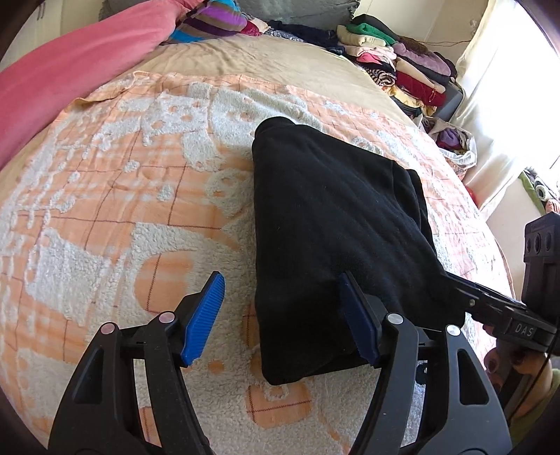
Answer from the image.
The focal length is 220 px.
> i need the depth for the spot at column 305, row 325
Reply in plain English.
The spot at column 305, row 325 is at a depth of 10.8 cm.
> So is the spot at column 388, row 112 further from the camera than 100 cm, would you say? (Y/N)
N
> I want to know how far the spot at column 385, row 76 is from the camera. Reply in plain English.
Along the camera's viewing axis, the spot at column 385, row 76 is 107.7 cm out.
